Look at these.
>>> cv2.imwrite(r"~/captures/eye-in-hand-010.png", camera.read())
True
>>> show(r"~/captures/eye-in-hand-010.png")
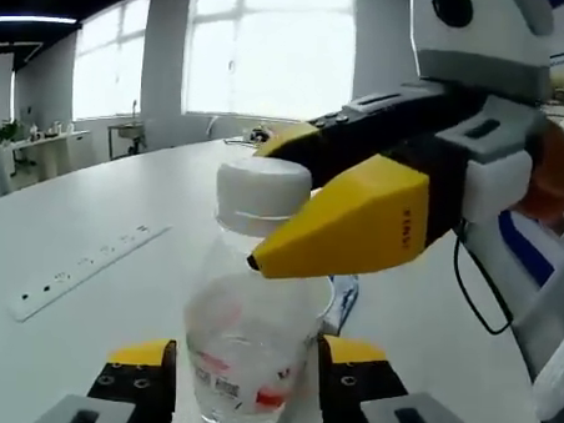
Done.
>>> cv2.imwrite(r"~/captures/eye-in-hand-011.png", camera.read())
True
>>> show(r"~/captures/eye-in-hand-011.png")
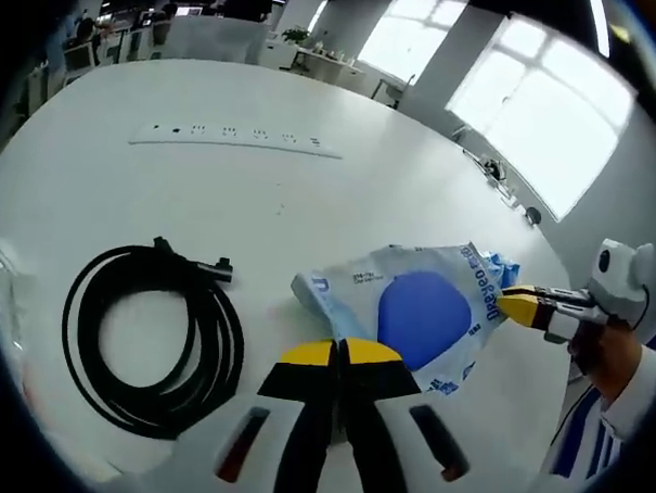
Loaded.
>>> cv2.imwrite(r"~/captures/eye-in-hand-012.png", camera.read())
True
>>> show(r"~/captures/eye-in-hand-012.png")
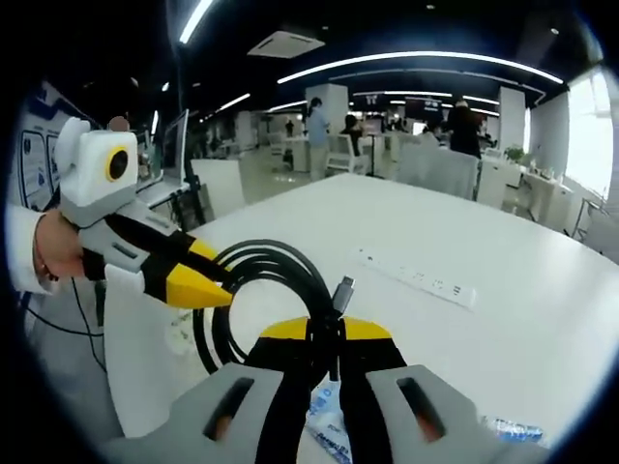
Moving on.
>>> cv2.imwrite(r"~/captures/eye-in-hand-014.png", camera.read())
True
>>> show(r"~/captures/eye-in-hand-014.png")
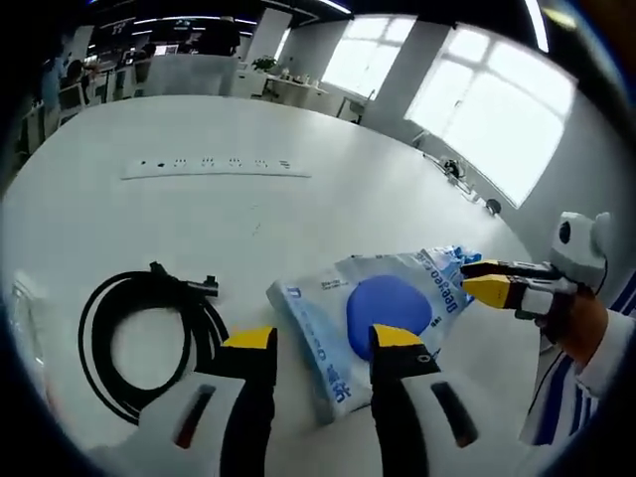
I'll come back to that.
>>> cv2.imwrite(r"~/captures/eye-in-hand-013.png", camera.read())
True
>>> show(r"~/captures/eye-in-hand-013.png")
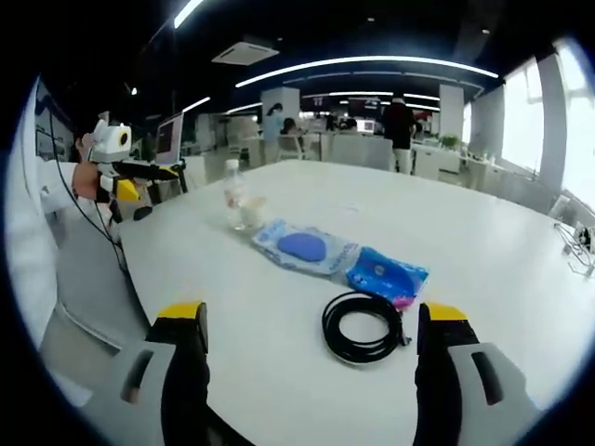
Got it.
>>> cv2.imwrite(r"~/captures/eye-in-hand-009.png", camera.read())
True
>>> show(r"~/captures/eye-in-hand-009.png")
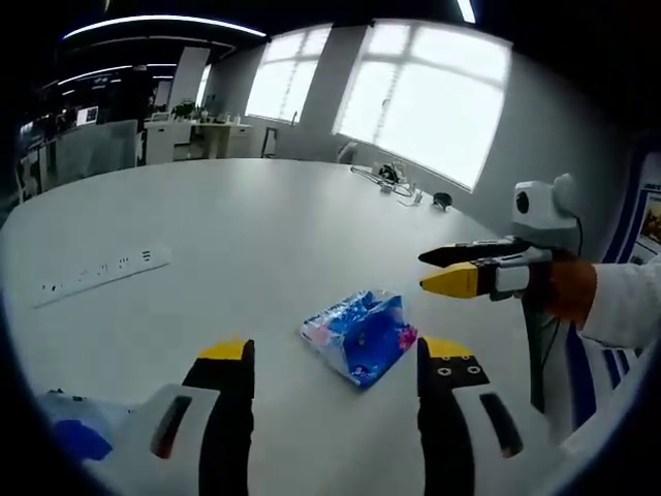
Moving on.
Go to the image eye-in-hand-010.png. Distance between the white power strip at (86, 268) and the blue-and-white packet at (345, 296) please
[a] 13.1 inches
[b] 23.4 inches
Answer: a
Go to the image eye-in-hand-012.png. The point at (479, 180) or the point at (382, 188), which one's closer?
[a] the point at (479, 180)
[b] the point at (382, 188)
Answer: b
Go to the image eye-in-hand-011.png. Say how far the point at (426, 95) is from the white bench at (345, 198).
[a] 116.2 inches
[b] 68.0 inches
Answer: a
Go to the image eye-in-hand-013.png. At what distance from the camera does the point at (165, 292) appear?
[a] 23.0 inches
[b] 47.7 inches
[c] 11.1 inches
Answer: c
